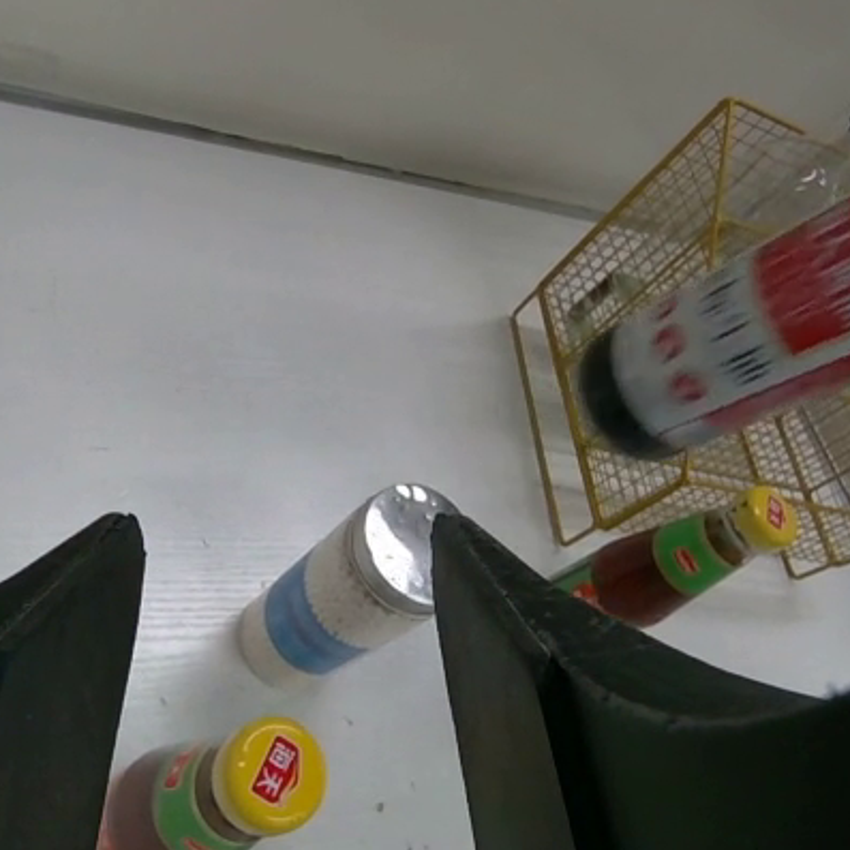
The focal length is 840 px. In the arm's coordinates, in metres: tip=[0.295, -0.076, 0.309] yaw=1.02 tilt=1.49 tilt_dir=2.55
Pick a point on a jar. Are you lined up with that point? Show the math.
Jar: at (191, 806)
Spot straight below the gripper: (33, 810)
Error right in the image ≈ 0.030 m
Error up in the image ≈ -0.020 m
Image right, in the arm's axes = (cos(yaw), sin(yaw)) = (cos(1.02), sin(1.02)) = (0.523, 0.852)
Image up, in the arm's axes = (-sin(yaw), cos(yaw)) = (-0.852, 0.523)
Move = error right · image right + error up · image up = 0.030 · (0.523, 0.852) + (-0.020) · (-0.852, 0.523) = (0.033, 0.015) m
Target = tip + move = (0.295, -0.076) + (0.033, 0.015) = (0.328, -0.061) m
Length of the move = √(0.033² + 0.015²) = 0.036 m
Lined up (within 0.02 m)? 0.036 ≥ 0.02, so no
